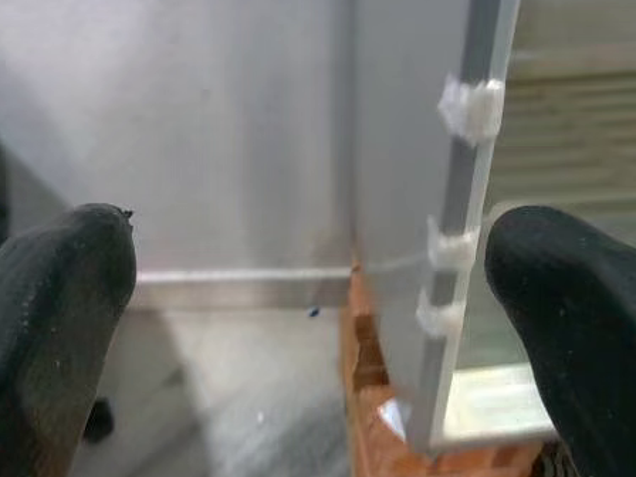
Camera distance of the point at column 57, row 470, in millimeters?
73
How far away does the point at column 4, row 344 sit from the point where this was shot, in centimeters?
6.0
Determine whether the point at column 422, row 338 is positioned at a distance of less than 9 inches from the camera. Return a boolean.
False
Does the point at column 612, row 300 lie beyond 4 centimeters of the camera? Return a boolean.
True
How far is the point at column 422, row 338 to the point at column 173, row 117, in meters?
0.525
